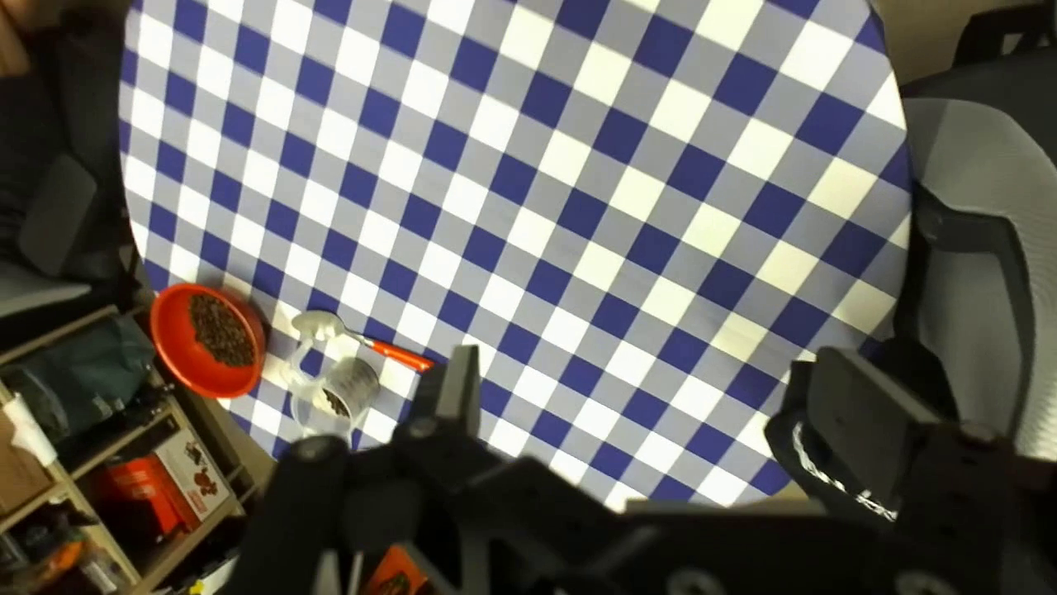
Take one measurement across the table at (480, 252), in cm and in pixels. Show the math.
Actual size ≈ 94.4 cm
Endpoints: (139, 252), (907, 252)
Apparent size = 907 − 139 = 768 px
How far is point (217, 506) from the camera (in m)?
2.014
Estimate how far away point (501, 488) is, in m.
0.091
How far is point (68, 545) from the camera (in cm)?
168.1
